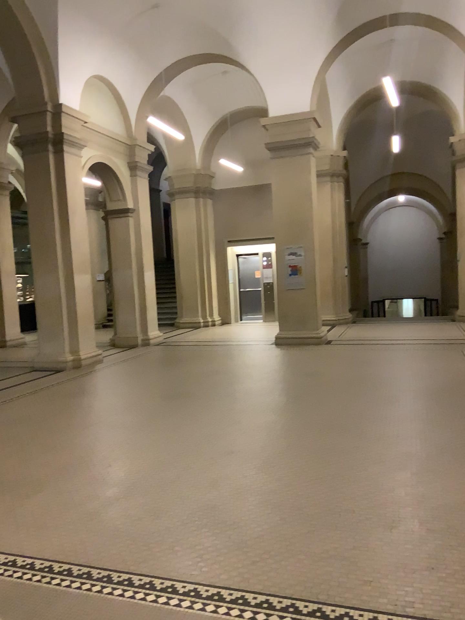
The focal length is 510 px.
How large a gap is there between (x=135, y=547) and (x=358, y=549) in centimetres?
126

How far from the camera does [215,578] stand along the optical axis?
2.62 m

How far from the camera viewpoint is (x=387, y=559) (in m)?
2.72

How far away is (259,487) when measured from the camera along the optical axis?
3719 millimetres

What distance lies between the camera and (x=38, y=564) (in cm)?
285

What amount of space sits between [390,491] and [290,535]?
887mm

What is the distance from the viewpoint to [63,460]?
4430 millimetres

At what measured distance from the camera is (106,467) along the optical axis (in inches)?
166

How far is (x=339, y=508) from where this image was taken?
3.31 meters

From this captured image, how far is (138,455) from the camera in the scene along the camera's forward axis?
4453 millimetres

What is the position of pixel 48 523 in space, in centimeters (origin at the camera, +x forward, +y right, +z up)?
(334, -119, -143)

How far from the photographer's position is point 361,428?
190 inches

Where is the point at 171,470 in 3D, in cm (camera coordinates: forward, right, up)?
(411, -48, -133)

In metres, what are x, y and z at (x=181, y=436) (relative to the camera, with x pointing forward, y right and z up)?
(4.90, -0.48, -1.27)
